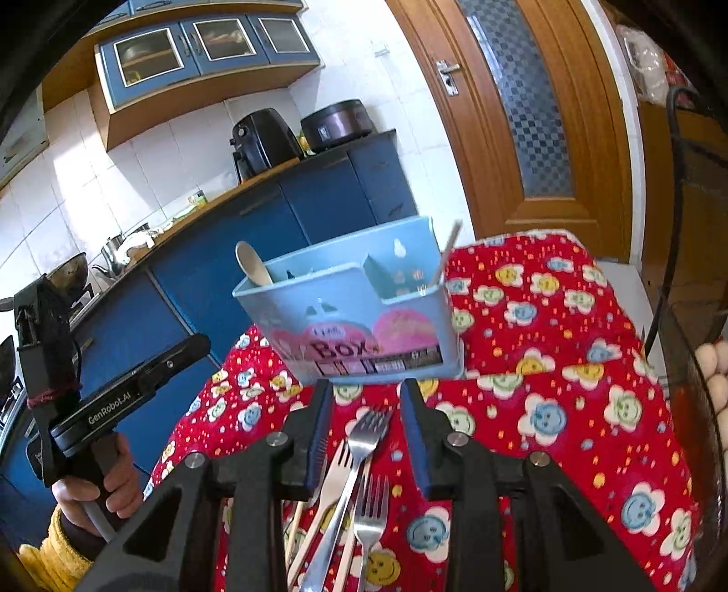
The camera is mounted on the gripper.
farther from lens, the spot at column 435, row 142 or the spot at column 343, row 337:
The spot at column 435, row 142.
the spot at column 257, row 223 camera depth:
72.1 cm.
nearest to cam (the spot at column 139, row 423|the spot at column 252, row 421):
The spot at column 252, row 421.
